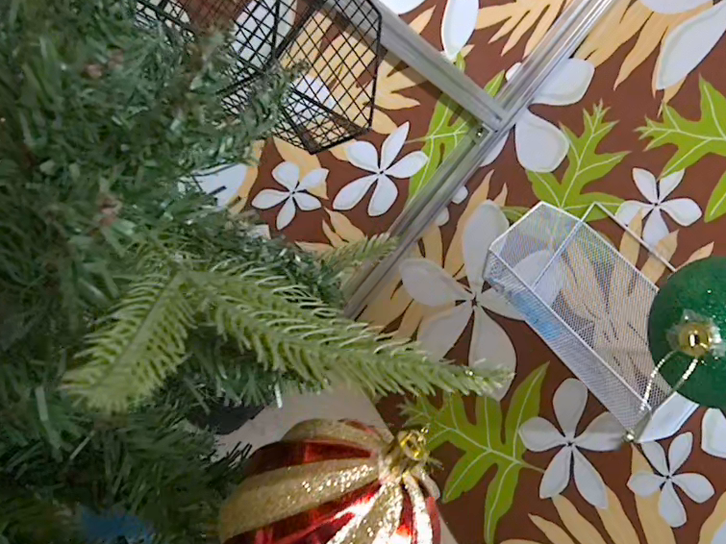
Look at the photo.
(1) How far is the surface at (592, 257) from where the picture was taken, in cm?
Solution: 79cm
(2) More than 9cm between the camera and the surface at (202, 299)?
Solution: yes
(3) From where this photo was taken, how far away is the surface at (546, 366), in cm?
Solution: 82cm
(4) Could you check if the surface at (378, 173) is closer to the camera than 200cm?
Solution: yes
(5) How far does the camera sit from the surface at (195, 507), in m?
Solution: 0.25m
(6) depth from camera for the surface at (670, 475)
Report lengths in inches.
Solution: 27in
